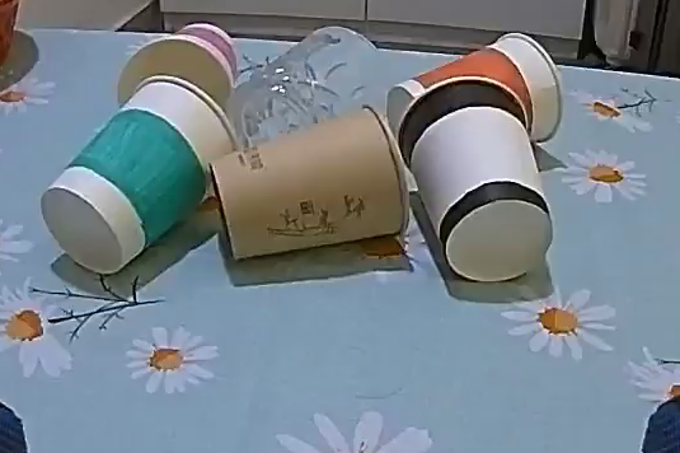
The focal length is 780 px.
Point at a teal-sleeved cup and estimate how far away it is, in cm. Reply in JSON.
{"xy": [136, 177], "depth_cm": 37.2}
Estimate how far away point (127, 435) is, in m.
0.297
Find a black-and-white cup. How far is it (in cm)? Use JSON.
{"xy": [486, 177], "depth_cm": 36.6}
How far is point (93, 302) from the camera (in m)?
0.368
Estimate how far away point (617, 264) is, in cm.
39.7
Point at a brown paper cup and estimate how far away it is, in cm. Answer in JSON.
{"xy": [314, 205], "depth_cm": 37.4}
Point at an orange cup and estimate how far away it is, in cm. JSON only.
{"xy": [516, 74], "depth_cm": 46.0}
